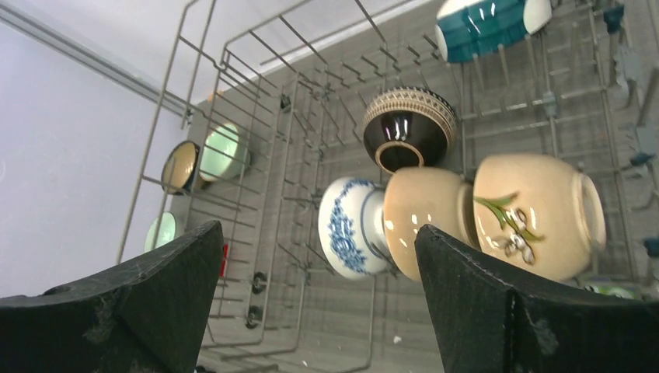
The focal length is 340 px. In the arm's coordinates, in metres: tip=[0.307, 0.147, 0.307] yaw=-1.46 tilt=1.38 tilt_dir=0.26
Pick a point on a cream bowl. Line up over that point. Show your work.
Cream bowl: at (538, 213)
Spot straight below the gripper: (480, 304)
Error right in the picture ~ 0.080 m
Error up in the picture ~ 0.039 m
Picture right, in the arm's axes = (cos(yaw), sin(yaw)) = (cos(-1.46), sin(-1.46)) = (0.111, -0.994)
Picture up, in the arm's axes = (-sin(yaw), cos(yaw)) = (0.994, 0.111)
Move = error right * picture right + error up * picture up = 0.080 * (0.111, -0.994) + 0.039 * (0.994, 0.111) = (0.048, -0.075) m
New position = tip + move = (0.307, 0.147) + (0.048, -0.075) = (0.355, 0.072) m
Length of the move = sqrt(0.048**2 + (-0.075)**2) = 0.089 m
Lined up already (within 0.02 m)? 0.089 >= 0.02, so no
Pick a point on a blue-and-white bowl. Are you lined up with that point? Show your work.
Blue-and-white bowl: at (350, 229)
Spot straight below the gripper: (480, 304)
Error right in the picture ~ -0.081 m
Error up in the picture ~ 0.064 m
Picture right, in the arm's axes = (cos(yaw), sin(yaw)) = (cos(-1.46), sin(-1.46)) = (0.111, -0.994)
Picture up, in the arm's axes = (-sin(yaw), cos(yaw)) = (0.994, 0.111)
Move = error right * picture right + error up * picture up = -0.081 * (0.111, -0.994) + 0.064 * (0.994, 0.111) = (0.055, 0.088) m
New position = tip + move = (0.307, 0.147) + (0.055, 0.088) = (0.362, 0.235) m
Length of the move = sqrt(0.055**2 + 0.088**2) = 0.104 m
Lined up (within 0.02 m)? 0.104 >= 0.02, so no
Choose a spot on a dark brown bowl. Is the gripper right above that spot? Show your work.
Dark brown bowl: at (410, 118)
Spot straight below the gripper: (480, 304)
Error right in the picture ~ -0.008 m
Error up in the picture ~ 0.175 m
Picture right, in the arm's axes = (cos(yaw), sin(yaw)) = (cos(-1.46), sin(-1.46)) = (0.111, -0.994)
Picture up, in the arm's axes = (-sin(yaw), cos(yaw)) = (0.994, 0.111)
Move = error right * picture right + error up * picture up = -0.008 * (0.111, -0.994) + 0.175 * (0.994, 0.111) = (0.173, 0.027) m
New position = tip + move = (0.307, 0.147) + (0.173, 0.027) = (0.480, 0.174) m
Length of the move = sqrt(0.173**2 + 0.027**2) = 0.175 m
Lined up (within 0.02 m)? 0.175 >= 0.02, so no
